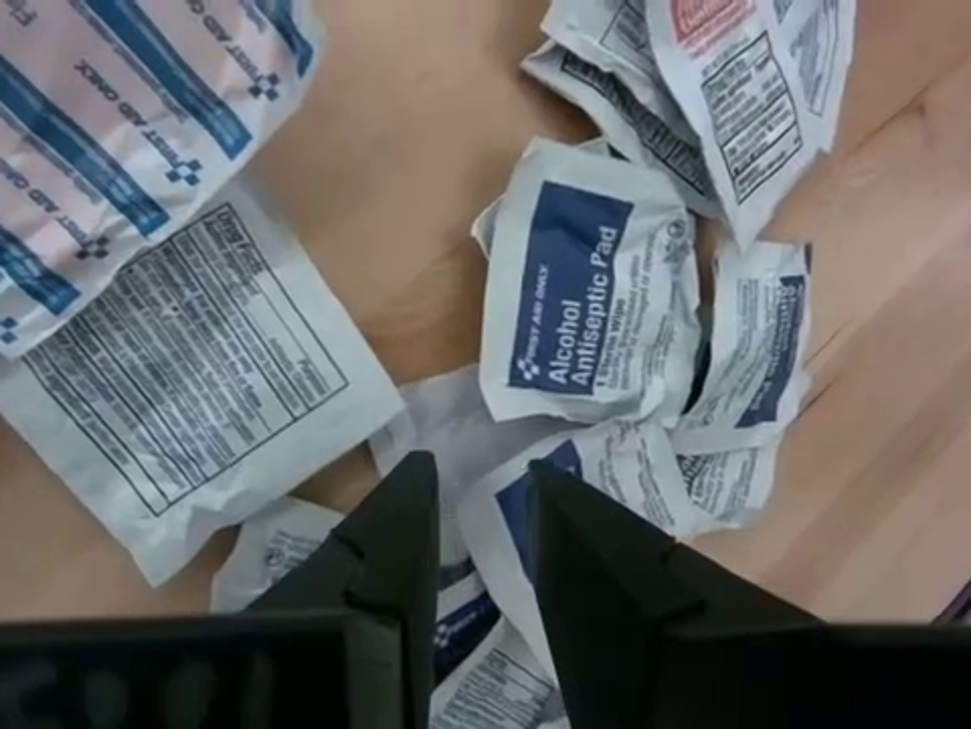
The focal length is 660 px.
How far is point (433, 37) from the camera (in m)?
0.105
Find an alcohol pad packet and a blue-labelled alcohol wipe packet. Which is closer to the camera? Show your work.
Alcohol pad packet: pixel (207, 385), depth ≈ 10.2 cm
Blue-labelled alcohol wipe packet: pixel (589, 302), depth ≈ 12.3 cm
Comparison: 10.2 < 12.3
Answer: alcohol pad packet
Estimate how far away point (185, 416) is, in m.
0.102
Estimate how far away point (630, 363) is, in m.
0.130
